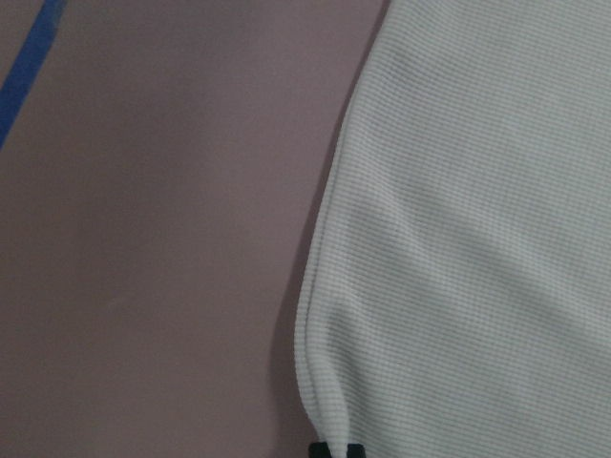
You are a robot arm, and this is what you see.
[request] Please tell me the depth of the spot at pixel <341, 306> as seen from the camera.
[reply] 16.2 centimeters.
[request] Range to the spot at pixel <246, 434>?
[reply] 16.0 centimeters.
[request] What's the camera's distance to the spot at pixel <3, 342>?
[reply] 16.0 centimeters.
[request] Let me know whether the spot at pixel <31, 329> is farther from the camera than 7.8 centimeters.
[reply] Yes.
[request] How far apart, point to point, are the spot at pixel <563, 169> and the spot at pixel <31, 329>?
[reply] 20.9 centimeters.
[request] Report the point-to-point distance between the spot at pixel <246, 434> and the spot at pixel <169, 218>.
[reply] 8.4 centimeters.
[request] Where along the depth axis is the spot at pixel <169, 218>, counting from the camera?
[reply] 16.5 centimeters.
